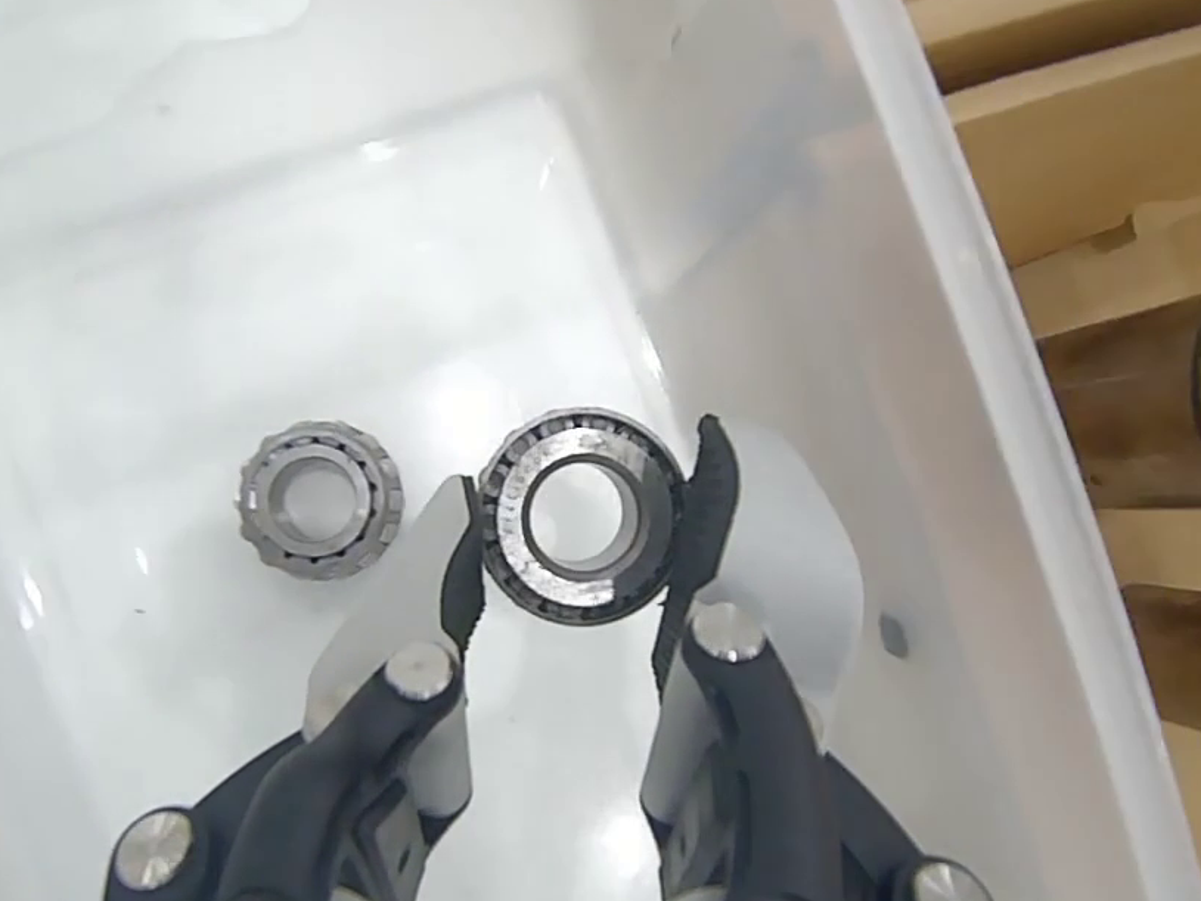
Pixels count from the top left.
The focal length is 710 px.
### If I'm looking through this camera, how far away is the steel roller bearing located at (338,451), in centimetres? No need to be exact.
16cm

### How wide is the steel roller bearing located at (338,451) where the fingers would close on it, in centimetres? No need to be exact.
4cm

